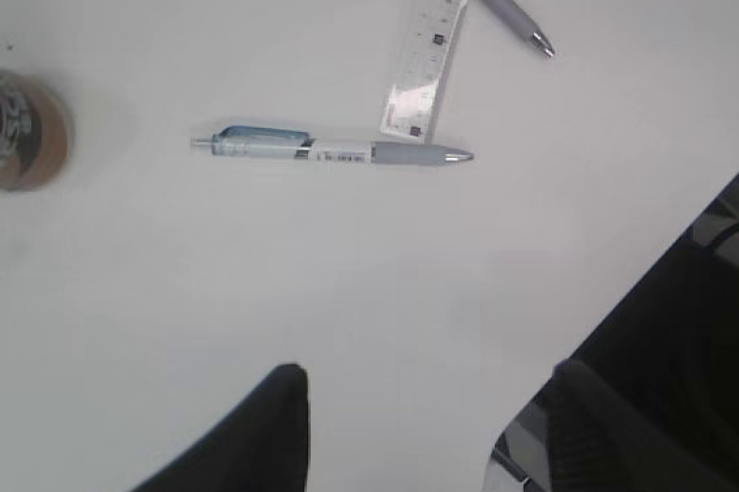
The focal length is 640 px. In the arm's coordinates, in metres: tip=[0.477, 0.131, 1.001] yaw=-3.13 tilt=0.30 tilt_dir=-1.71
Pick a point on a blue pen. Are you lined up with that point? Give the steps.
Blue pen: pixel (328, 149)
Going straight down, the gripper lands at: (404, 267)
Gap right in the image ≈ -0.041 m
Gap up in the image ≈ 0.063 m
Image right, in the arm's axes = (cos(yaw), sin(yaw)) = (cos(-3.13), sin(-3.13)) = (-1.000, -0.012)
Image up, in the arm's axes = (-sin(yaw), cos(yaw)) = (0.012, -1.000)
Move = gap right · image right + gap up · image up = -0.041 · (-1.000, -0.012) + 0.063 · (0.012, -1.000) = (0.042, -0.063) m
New position = tip + move = (0.477, 0.131) + (0.042, -0.063) = (0.519, 0.068) m
Length of the move = √(0.042² + (-0.063)²) = 0.076 m
Lined up (within 0.02 m)? 0.076 ≥ 0.02, so no
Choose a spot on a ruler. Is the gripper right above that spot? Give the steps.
Ruler: pixel (427, 58)
Going straight down, the gripper lands at: (404, 267)
Gap right in the image ≈ 0.010 m
Gap up in the image ≈ 0.113 m
Image right, in the arm's axes = (cos(yaw), sin(yaw)) = (cos(-3.13), sin(-3.13)) = (-1.000, -0.012)
Image up, in the arm's axes = (-sin(yaw), cos(yaw)) = (0.012, -1.000)
Move = gap right · image right + gap up · image up = 0.010 · (-1.000, -0.012) + 0.113 · (0.012, -1.000) = (-0.009, -0.113) m
New position = tip + move = (0.477, 0.131) + (-0.009, -0.113) = (0.468, 0.018) m
Length of the move = √((-0.009)² + (-0.113)²) = 0.113 m
Lined up (within 0.02 m)? 0.113 ≥ 0.02, so no
